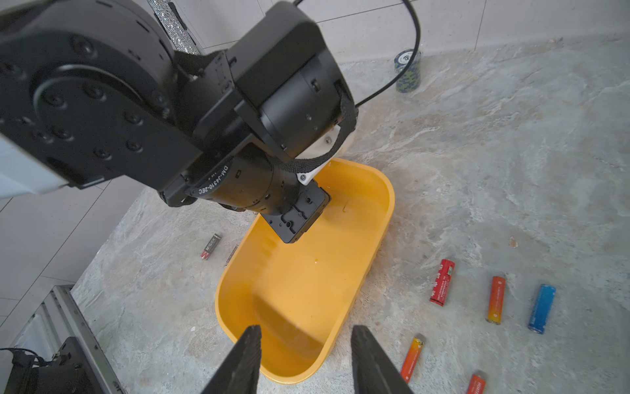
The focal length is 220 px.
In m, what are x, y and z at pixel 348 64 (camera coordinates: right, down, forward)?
(0.099, -0.303, 0.500)

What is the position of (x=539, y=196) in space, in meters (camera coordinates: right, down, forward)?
(0.269, -0.013, 0.252)

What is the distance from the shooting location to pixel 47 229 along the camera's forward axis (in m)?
0.542

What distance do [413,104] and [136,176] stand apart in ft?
1.327

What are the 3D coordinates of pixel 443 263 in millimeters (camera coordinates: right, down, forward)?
(158, 58, 252)

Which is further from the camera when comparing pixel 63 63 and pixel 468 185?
pixel 468 185

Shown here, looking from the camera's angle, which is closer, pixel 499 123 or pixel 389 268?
pixel 389 268

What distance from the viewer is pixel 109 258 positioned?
56.4 cm

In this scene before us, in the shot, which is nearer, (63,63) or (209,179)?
(63,63)

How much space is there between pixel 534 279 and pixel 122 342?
0.634 meters

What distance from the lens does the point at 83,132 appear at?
0.342 ft

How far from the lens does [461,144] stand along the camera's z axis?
0.314m

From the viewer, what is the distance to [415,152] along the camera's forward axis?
0.338m

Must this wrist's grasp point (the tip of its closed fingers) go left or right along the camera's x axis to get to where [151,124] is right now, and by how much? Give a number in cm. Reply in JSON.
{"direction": "left", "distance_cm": 8.0}

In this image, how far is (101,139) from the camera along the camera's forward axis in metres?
0.109

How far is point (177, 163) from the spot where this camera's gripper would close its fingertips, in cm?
11.7

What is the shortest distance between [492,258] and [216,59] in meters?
0.319

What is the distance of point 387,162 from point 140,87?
0.322 m

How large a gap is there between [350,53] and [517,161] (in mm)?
394

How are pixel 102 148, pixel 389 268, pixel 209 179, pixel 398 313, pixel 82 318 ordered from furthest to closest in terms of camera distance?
pixel 82 318 > pixel 389 268 > pixel 398 313 > pixel 209 179 > pixel 102 148

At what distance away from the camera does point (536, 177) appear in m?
0.261

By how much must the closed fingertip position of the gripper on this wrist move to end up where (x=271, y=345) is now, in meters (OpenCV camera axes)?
(-0.044, 0.115, 0.192)

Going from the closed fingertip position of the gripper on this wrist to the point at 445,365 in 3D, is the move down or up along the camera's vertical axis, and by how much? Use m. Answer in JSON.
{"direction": "down", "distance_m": 0.098}

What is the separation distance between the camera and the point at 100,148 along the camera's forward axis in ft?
0.367

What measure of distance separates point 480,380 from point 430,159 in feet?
0.808

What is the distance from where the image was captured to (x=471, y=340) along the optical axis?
0.735 ft

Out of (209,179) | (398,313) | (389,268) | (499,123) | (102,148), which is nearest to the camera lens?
(102,148)
